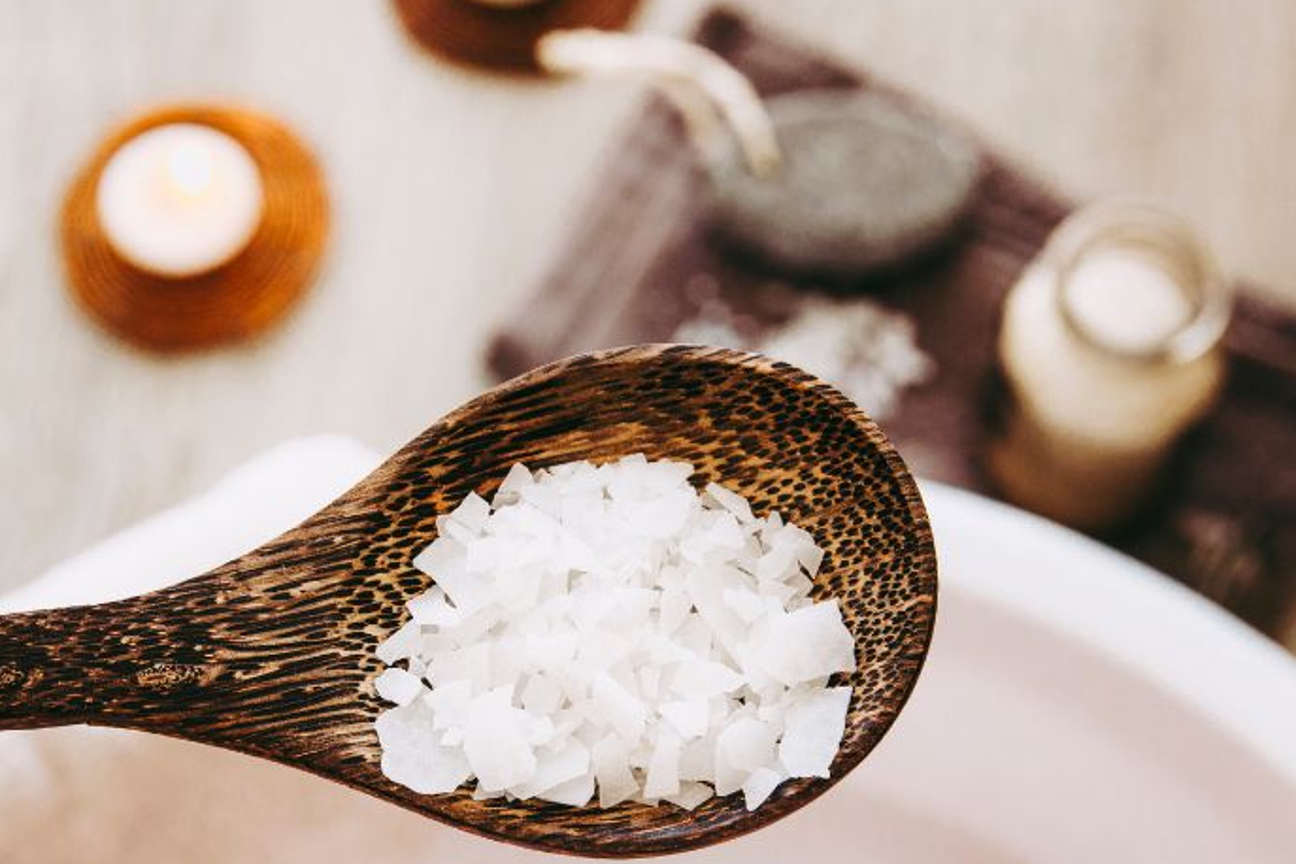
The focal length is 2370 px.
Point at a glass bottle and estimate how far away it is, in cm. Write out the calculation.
Pixel: (1108, 363)
Opposite edges: (1055, 517), (1157, 208)
Apparent span = √((1157 - 1055)² + (517 - 208)²) = 325 px
Actual span ≈ 7.0 cm
Depth = focal length · actual span / apparent span = 2370 · 7.0 / 325 = 51.0 cm
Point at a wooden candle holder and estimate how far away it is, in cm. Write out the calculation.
Pixel: (223, 285)
Opposite edges: (80, 304), (325, 185)
Apparent span = √((325 - 80)² + (304 - 185)²) = 272 px
Actual span ≈ 6.7 cm
Depth = focal length · actual span / apparent span = 2370 · 6.7 / 272 = 58.4 cm
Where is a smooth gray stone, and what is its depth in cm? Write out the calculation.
Pixel: (847, 187)
Opposite edges: (714, 212), (980, 161)
Apparent span = √((980 - 714)² + (212 - 161)²) = 271 px
Actual span ≈ 6.3 cm
Depth = focal length · actual span / apparent span = 2370 · 6.3 / 271 = 55.1 cm
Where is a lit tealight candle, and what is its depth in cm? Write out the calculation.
Pixel: (180, 199)
Opposite edges: (97, 212), (263, 185)
Apparent span = √((263 - 97)² + (212 - 185)²) = 168 px
Actual span ≈ 4.0 cm
Depth = focal length · actual span / apparent span = 2370 · 4.0 / 168 = 56.4 cm
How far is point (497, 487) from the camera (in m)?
0.419
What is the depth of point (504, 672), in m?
0.405
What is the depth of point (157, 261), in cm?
56.5
